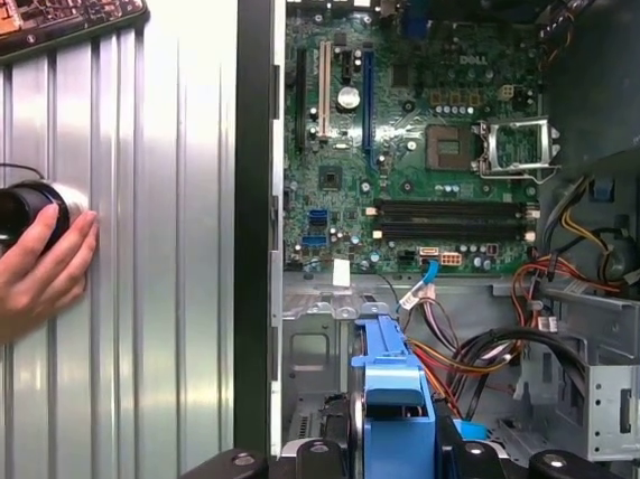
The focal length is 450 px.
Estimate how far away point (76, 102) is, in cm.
41.2
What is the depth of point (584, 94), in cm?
35.8
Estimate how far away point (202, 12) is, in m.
0.417
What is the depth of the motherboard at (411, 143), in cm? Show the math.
Physical size ≈ 22.9 cm
Edges: (409, 272), (414, 27)
Size in pixels = √((414 - 409)² + (272 - 27)²) = 245 px
Distance from the camera = focal length · physical size / size in pixels = 450 · 22.9 / 245 = 42.1 cm
